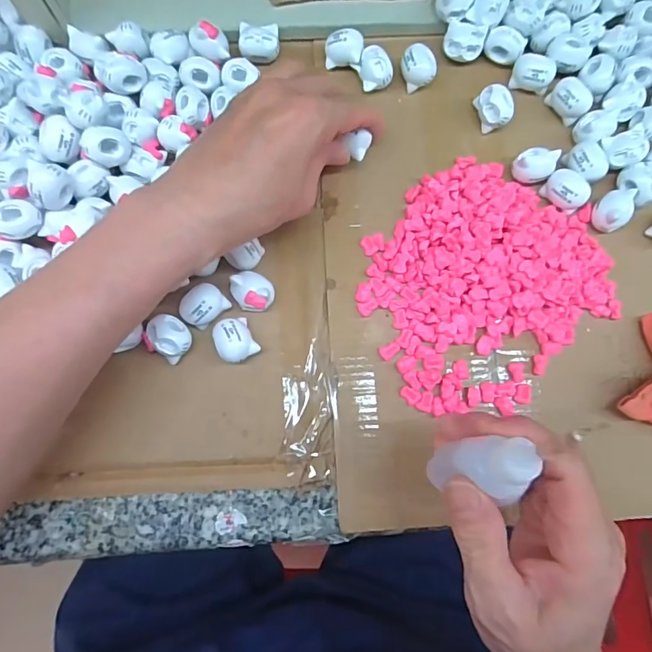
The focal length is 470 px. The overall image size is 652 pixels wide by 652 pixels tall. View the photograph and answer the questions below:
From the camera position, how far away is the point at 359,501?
0.266m

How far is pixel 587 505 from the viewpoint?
0.597 feet

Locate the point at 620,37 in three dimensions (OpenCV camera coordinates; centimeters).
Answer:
(19.1, -18.7, 30.5)

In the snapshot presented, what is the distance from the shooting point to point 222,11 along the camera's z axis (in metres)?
0.315

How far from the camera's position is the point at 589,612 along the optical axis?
18.3 cm

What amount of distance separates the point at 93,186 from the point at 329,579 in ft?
1.220

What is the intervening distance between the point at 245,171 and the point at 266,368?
115 millimetres

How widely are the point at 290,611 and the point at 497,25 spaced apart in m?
0.449

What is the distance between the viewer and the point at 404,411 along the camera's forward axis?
0.272 m

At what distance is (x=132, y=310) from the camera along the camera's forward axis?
8.37 inches

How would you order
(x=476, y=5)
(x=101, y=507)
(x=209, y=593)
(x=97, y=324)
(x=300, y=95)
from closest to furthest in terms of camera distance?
(x=97, y=324)
(x=300, y=95)
(x=101, y=507)
(x=476, y=5)
(x=209, y=593)

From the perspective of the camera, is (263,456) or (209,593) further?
(209,593)

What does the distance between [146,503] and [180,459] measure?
3.1 cm

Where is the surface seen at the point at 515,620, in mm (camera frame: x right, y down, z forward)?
(76, 118, 189)

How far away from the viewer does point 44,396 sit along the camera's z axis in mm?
194

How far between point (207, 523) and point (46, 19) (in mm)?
321

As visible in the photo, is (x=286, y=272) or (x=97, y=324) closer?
(x=97, y=324)

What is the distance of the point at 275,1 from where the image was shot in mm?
313

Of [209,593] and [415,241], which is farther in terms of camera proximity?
[209,593]

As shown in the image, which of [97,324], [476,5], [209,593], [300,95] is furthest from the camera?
[209,593]

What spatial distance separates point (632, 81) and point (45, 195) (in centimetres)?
35.6

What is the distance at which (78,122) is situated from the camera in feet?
0.873

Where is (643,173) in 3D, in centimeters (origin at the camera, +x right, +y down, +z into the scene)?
(19.4, -9.3, 28.7)
